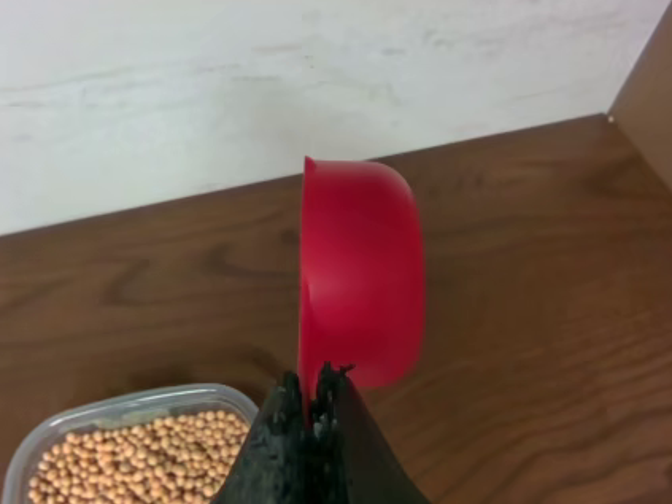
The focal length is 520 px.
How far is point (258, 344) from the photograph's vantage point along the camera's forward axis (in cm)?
42.8

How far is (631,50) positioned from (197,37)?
454mm

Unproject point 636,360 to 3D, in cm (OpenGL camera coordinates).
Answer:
(24.4, -8.8, -44.0)

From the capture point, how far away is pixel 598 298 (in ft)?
1.547

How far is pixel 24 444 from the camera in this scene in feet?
0.999

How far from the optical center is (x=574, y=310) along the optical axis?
0.464 meters

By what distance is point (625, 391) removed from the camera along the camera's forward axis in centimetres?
42.5

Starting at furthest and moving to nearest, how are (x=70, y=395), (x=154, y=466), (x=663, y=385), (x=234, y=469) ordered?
(x=663, y=385)
(x=70, y=395)
(x=154, y=466)
(x=234, y=469)

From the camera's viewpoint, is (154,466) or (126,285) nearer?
(154,466)

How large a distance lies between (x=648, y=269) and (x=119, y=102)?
488 millimetres

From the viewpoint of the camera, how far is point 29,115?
0.379 meters

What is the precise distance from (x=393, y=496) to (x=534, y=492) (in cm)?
37.2

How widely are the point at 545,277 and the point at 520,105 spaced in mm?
200

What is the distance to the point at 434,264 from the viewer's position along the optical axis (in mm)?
483

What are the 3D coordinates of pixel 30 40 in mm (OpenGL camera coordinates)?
(-211, 146, -336)

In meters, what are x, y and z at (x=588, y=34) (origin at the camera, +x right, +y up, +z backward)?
(0.247, 0.214, -0.518)

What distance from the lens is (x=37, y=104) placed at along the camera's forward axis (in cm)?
37.4

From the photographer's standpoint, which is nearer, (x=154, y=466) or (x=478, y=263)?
(x=154, y=466)

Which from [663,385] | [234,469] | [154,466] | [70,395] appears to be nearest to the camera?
[234,469]

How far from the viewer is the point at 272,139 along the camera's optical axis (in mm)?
485

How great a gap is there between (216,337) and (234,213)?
0.432 ft

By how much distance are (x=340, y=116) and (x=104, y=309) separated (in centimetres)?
27.9

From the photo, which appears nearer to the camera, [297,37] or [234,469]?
[234,469]
